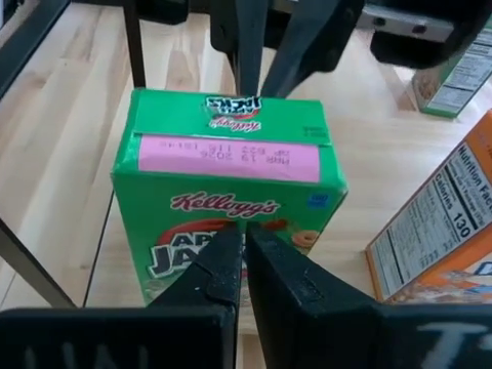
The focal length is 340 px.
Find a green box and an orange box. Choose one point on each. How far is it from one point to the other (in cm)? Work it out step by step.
Green box: pixel (227, 160), depth ≈ 10.0 cm
Orange box: pixel (457, 252), depth ≈ 14.3 cm
Difference in the image plane ≈ 10.6 cm
Depth difference = 14.3 − 10.0 = 4.3 cm
Distance = √(difference in the image plane² + depth difference²) = √(10.6² + 4.3²) = 11.4 cm
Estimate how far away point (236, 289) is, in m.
0.067
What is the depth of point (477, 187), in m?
0.134
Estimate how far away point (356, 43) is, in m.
0.494
